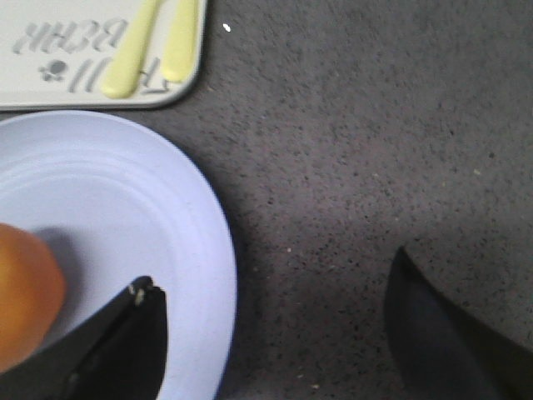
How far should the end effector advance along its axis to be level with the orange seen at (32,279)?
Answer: Roughly 75 mm
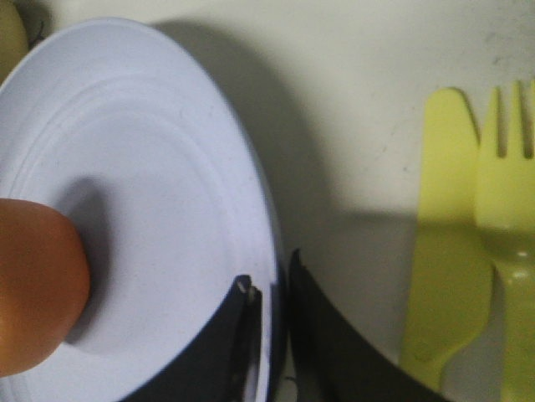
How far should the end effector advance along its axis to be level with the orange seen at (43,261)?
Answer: Roughly 45 mm
